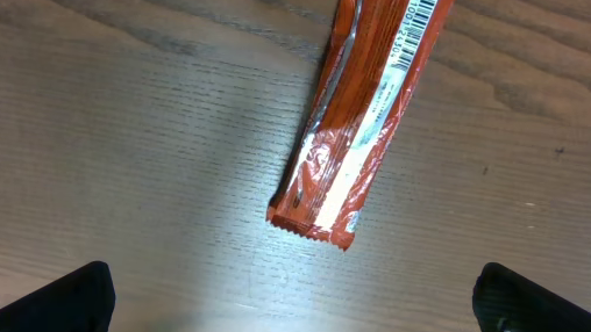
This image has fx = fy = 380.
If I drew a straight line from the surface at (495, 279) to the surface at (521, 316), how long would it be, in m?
~0.011 m
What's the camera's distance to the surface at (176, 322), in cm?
~28.6 cm
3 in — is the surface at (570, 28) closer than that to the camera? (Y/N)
N
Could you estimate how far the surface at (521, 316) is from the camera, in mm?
~78 mm
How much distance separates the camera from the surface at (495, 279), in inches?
~3.5 in
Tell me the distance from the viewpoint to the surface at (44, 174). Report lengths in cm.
~21.7 cm
